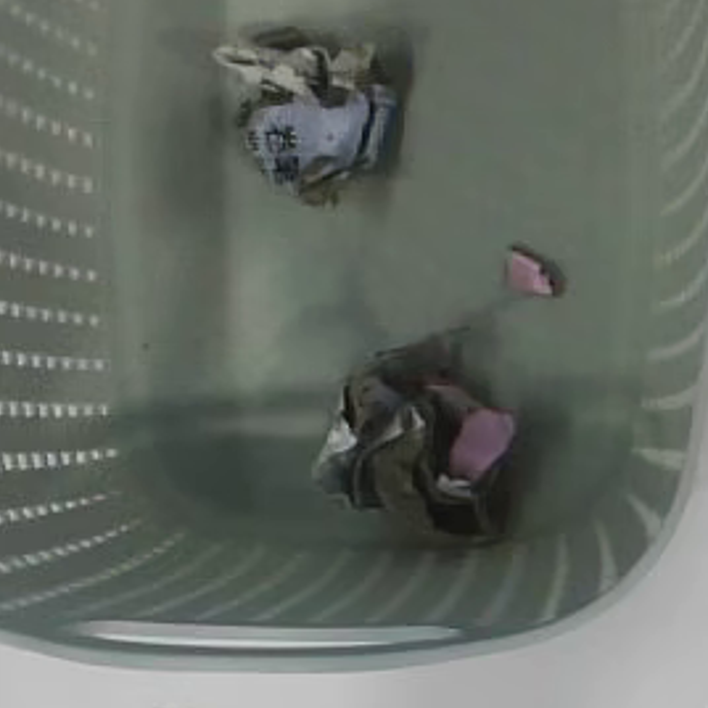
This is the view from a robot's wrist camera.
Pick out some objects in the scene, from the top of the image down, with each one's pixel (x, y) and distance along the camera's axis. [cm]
- small pink object: [529, 273], 29.1 cm
- small pink object: [484, 439], 27.7 cm

